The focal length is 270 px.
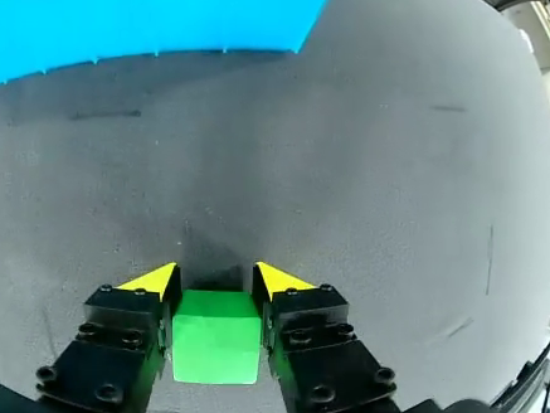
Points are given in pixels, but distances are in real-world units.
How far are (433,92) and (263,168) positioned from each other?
125 mm

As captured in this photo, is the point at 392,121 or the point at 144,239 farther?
the point at 392,121

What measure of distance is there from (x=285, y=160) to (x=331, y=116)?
0.03m

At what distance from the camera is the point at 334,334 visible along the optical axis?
2.78 inches

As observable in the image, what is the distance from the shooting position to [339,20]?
0.13 m

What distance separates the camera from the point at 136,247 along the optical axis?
101 mm

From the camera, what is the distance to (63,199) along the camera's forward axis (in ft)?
0.31

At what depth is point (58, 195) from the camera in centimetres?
9.3

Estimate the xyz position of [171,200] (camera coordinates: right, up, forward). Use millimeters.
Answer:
(-43, 2, 105)

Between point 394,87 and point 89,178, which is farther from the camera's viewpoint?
point 394,87

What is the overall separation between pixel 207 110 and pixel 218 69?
22 millimetres

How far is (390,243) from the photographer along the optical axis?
0.13 m

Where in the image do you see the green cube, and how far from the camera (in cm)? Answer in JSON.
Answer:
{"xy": [214, 336], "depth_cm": 8.1}

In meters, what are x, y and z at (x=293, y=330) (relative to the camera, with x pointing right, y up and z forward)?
(0.007, -0.036, 0.072)

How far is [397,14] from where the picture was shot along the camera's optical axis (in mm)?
138

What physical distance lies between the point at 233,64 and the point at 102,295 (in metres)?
0.11

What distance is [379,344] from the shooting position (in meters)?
0.13
